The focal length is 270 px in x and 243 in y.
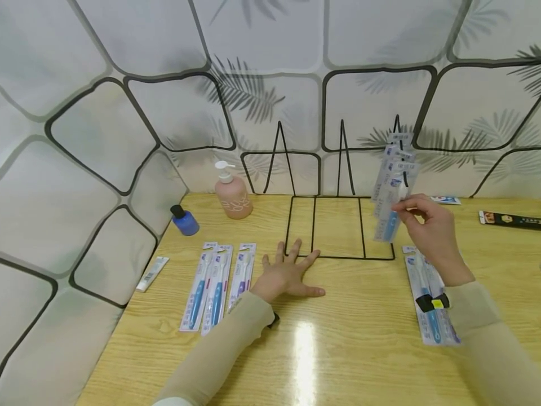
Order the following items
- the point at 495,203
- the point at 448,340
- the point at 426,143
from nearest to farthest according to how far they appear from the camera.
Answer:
the point at 448,340, the point at 426,143, the point at 495,203

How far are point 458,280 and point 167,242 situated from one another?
63.8cm

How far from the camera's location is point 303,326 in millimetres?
525

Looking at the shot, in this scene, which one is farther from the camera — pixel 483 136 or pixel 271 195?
pixel 271 195

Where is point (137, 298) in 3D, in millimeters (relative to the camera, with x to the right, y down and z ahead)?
(-288, 231, 610)

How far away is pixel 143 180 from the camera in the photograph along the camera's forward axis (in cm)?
63.8

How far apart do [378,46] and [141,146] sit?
0.514 meters

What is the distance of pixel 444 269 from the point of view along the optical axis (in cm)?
39.7

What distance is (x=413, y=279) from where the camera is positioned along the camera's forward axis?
1.821ft

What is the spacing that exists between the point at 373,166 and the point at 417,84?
217 millimetres

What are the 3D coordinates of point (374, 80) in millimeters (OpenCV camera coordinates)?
(182, -238, 462)

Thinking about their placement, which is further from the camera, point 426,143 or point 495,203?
point 495,203

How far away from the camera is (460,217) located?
2.111ft

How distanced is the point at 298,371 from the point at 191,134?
57.3 centimetres

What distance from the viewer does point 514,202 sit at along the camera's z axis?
0.633 metres

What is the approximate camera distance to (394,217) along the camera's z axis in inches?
18.85

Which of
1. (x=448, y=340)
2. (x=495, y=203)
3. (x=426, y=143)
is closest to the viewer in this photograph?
(x=448, y=340)

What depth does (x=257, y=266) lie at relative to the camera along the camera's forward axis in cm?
62.4

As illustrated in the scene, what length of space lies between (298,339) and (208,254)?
292mm

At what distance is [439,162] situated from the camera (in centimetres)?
58.0

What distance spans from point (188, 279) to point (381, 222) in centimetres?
44.3

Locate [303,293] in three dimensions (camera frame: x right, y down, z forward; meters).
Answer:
(0.067, 0.204, 0.544)

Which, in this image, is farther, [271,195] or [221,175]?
[271,195]
